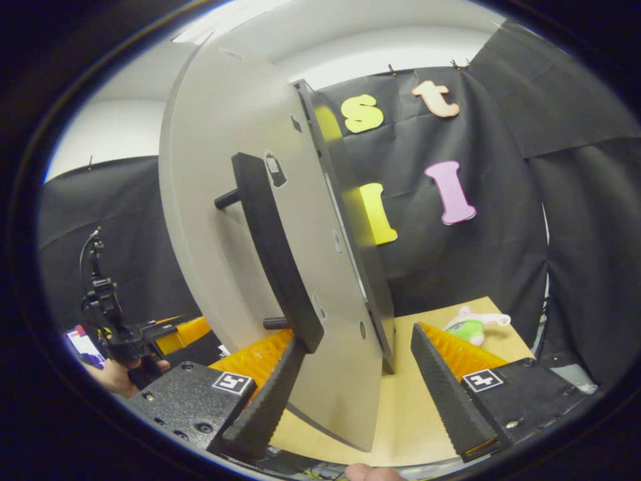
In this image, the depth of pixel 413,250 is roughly 85.2 cm.
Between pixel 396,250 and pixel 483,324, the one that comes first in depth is pixel 483,324.
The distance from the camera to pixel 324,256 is 28.7 cm.
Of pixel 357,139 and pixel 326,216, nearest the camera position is pixel 326,216.
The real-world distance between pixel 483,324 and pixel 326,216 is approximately 50.2 cm.
